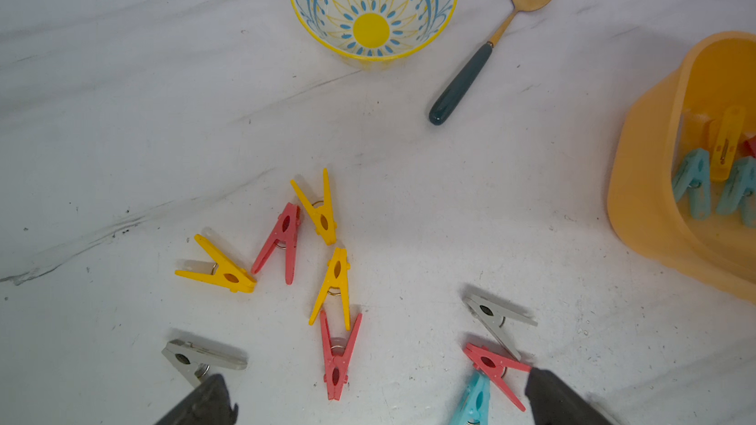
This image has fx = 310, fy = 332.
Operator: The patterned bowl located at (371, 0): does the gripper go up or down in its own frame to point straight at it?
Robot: up
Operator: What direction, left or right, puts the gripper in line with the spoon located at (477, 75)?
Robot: right
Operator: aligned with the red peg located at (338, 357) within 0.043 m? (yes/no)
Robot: no
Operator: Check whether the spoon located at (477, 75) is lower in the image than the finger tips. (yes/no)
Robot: no
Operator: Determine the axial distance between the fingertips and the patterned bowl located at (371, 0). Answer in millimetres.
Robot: 247 mm
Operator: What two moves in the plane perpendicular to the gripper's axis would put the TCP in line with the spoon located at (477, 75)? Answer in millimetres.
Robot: right by 96 mm and up by 66 mm
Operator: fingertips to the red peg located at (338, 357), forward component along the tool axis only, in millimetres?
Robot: 83 mm
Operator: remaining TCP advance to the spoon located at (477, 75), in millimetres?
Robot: 226 mm
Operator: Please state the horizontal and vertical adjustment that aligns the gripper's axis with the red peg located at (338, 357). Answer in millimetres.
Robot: left by 21 mm and down by 92 mm
